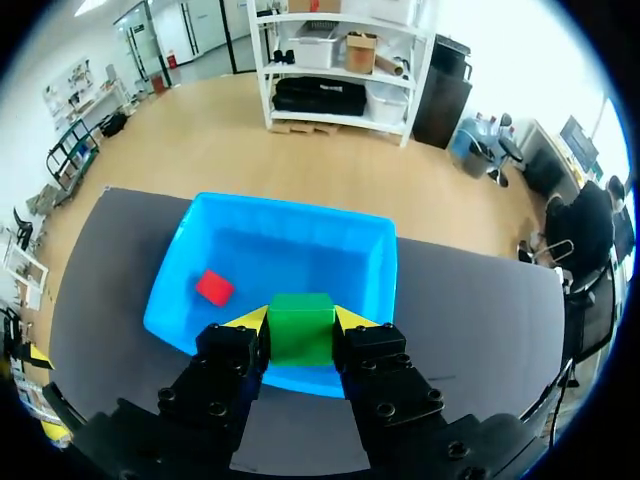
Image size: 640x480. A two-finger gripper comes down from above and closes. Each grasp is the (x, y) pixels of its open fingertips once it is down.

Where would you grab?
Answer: [[206, 309], [230, 272]]

